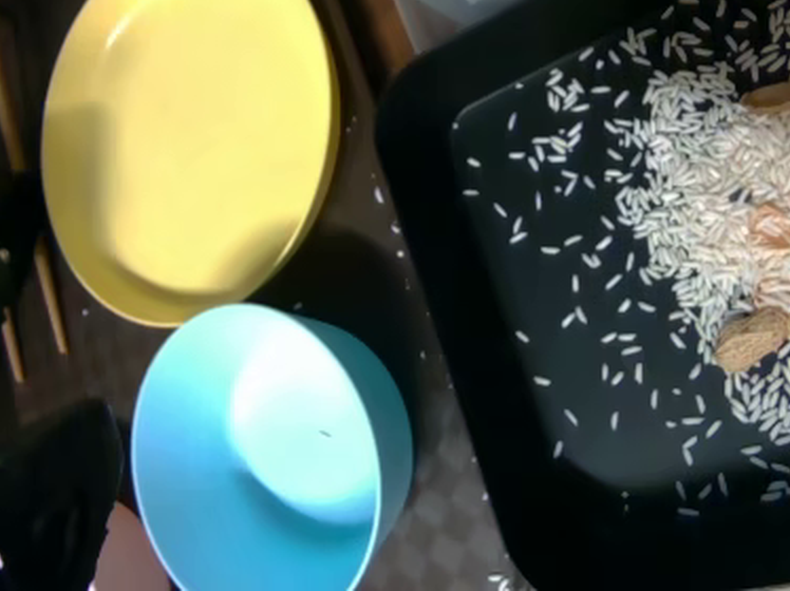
[request] Which way should I slide the picture under the crop box to centre the light blue bowl located at (273, 431), right or left?
[reply] Right.
[request] Stitching this image onto the left end of a panorama, would the yellow plate located at (189, 129) sit nearer the stitch line than the far edge?
[reply] No.
[request] In normalised coordinates running from -1 at the left edge to +1 at the right edge, is the yellow plate located at (189, 129)'s horizontal coordinate positive or negative?
[reply] Negative.
[request] If you kept only the pixel columns with index above width / 2, would the part of the light blue bowl located at (273, 431) still be visible?
[reply] No.
